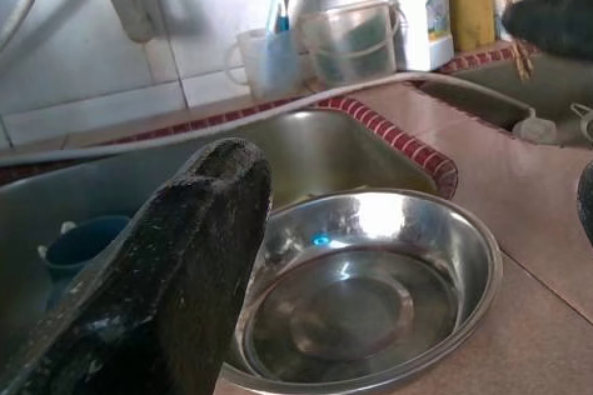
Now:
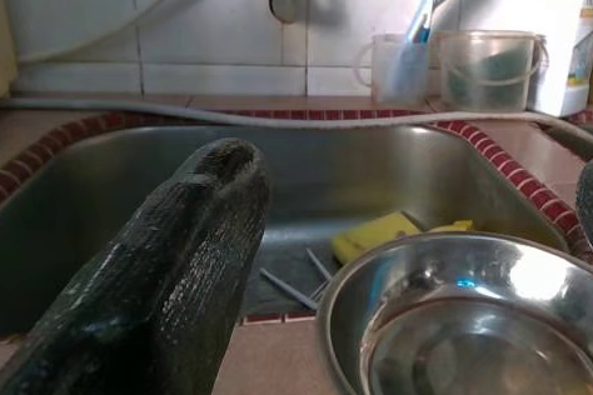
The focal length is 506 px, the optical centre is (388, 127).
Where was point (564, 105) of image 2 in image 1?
[432, 59]
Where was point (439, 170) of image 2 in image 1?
[330, 147]
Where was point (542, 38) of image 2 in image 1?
[395, 1]
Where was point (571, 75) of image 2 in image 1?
[430, 30]
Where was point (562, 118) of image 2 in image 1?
[433, 71]
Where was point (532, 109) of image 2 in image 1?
[404, 69]
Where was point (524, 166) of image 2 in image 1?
[397, 124]
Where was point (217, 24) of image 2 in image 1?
[72, 58]
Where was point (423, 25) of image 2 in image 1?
[280, 14]
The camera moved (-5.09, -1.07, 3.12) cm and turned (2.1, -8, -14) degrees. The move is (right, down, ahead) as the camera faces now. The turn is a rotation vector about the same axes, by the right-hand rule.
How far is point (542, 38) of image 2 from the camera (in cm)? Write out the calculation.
Match in image 1: (395, 1)
Lens distortion: small
With the camera's turn undone = (395, 1) rotated by (-2.1, 8, 14) degrees = (494, 33)
Parallax in x = 494 - 542 = -48 px
Pixels from centre = 494 - 388 = 106 px
Depth = (focal length · move right - pixels from centre · move ahead) / parallax = (506 · (-5.09) - 106 · 3.12) / (-48) = (-2575.54 - 330.72) / (-48) = -2906.26 / (-48) = 60.5 cm
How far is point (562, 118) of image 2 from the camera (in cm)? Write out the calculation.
Match in image 1: (433, 71)
Lens distortion: small
With the camera's turn undone = (433, 71) rotated by (-2.1, 8, 14) degrees = (515, 110)
Parallax in x = 515 - 562 = -47 px
Pixels from centre = 515 - 388 = 127 px
Depth = (focal length · move right - pixels from centre · move ahead) / parallax = (506 · (-5.09) - 127 · 3.12) / (-47) = (-2575.54 - 396.24) / (-47) = -2971.78 / (-47) = 63.2 cm
